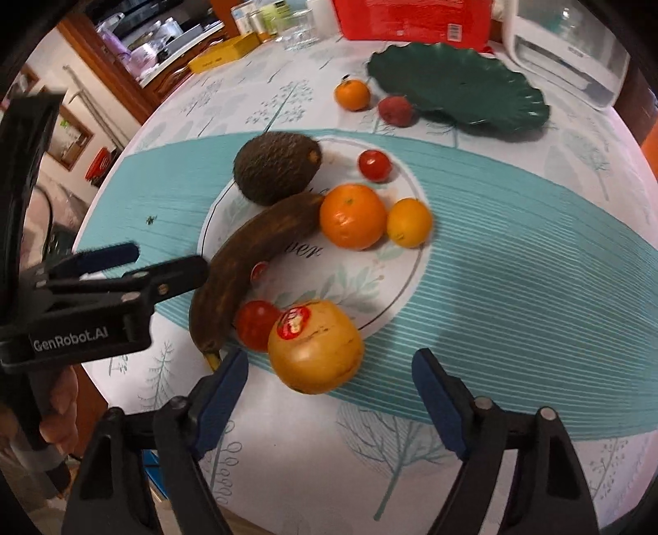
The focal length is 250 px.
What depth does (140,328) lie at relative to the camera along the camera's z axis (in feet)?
0.226

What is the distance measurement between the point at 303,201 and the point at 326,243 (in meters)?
0.036

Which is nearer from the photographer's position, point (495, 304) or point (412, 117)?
point (495, 304)

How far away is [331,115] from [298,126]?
3.9cm

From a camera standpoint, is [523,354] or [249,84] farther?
[249,84]

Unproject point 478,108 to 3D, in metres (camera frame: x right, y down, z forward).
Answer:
(0.168, -0.197, 0.195)

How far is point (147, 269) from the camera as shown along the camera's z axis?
0.313 feet

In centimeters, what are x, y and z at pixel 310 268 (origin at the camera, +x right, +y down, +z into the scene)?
(-1.4, -1.0, 18.4)

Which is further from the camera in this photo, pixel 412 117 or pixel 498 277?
pixel 412 117

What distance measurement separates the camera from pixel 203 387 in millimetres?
80

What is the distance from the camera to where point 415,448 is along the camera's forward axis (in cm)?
13.1

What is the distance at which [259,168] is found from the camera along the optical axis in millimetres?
162

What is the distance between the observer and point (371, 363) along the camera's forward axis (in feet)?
0.510

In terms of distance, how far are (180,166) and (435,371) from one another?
36.2 centimetres

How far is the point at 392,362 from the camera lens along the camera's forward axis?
0.153 m

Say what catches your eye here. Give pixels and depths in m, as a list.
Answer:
- green dish (457, 84): 0.214 m
- stickered yellow fruit (315, 347): 0.113 m
- tomato (257, 323): 0.154 m

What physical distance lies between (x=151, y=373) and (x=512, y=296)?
12.48 inches

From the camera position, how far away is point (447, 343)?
149 mm
